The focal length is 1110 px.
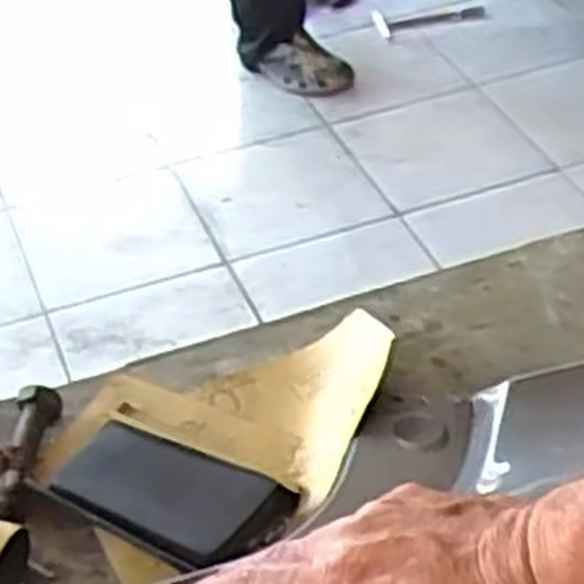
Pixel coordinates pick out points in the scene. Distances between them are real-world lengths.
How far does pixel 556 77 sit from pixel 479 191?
35.5 centimetres

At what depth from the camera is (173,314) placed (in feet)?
5.429

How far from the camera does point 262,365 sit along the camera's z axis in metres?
0.737

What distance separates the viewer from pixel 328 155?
6.364ft

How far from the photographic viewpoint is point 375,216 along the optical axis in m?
1.805

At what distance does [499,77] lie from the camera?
6.912ft

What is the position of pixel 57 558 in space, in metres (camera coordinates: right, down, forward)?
(-0.136, 0.153, 0.620)

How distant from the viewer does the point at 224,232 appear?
1794mm

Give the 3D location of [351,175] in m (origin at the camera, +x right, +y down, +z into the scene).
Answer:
(0.097, -0.189, 1.873)

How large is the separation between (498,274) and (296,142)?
1.223 meters

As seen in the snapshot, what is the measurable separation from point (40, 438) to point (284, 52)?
1.501 meters

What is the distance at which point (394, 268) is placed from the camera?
1.736m

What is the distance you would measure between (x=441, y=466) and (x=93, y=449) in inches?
8.20

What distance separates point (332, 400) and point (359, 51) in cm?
159.8

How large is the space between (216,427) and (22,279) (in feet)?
3.665

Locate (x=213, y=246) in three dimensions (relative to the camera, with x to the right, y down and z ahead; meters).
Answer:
(-0.125, -0.070, 1.759)

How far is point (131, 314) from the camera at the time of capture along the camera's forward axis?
1.646m

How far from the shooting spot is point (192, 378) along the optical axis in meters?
0.729
